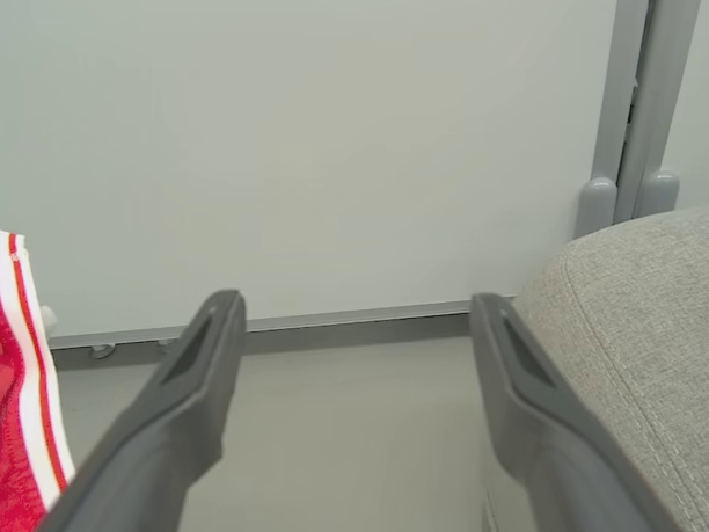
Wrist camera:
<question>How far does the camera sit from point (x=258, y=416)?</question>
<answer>About 695 millimetres.</answer>
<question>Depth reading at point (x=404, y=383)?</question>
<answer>About 717 millimetres.</answer>
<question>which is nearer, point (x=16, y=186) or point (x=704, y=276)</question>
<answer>Point (x=704, y=276).</answer>
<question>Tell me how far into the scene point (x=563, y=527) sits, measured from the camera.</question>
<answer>About 68 millimetres.</answer>
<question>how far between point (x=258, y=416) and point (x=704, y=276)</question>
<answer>About 525 millimetres.</answer>
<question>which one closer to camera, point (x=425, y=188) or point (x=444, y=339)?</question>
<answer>Point (x=425, y=188).</answer>
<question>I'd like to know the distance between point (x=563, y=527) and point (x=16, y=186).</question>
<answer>About 680 millimetres.</answer>
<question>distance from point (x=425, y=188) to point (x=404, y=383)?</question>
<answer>About 250 millimetres.</answer>
